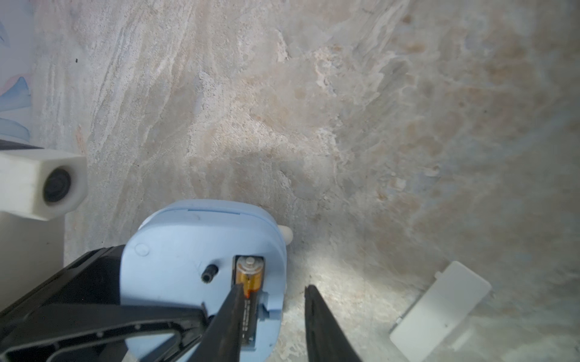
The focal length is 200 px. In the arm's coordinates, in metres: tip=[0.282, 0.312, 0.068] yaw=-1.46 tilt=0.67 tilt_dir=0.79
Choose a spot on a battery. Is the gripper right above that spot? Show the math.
Battery: pixel (248, 264)
Going straight down, the gripper lands at: (312, 261)
Offset right in the image: about -0.018 m
Offset up in the image: about 0.010 m
Image right, in the arm's axes = (cos(yaw), sin(yaw)) = (cos(-1.46), sin(-1.46)) = (0.111, -0.994)
Image up, in the arm's axes = (-sin(yaw), cos(yaw)) = (0.994, 0.111)
Move = offset right * image right + offset up * image up = -0.018 * (0.111, -0.994) + 0.010 * (0.994, 0.111) = (0.008, 0.019) m
Goal = tip + move = (0.282, 0.312) + (0.008, 0.019) = (0.290, 0.331) m
Distance to move = sqrt(0.008^2 + 0.019^2) = 0.021 m
Lined up (within 0.02 m)? 0.021 >= 0.02, so no
